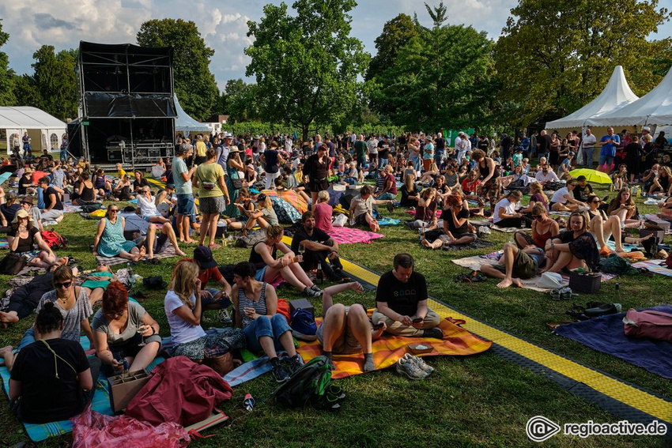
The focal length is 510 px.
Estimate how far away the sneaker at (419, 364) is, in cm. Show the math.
Edge pixels: (407, 353), (432, 372)
Actual span across the view ≈ 30.3 cm
Apparent span = √((432 − 407)² + (372 − 353)²) = 31 px
Distance = focal length × actual span ÷ apparent span = 510 × 30.3 ÷ 31 = 498.5 cm
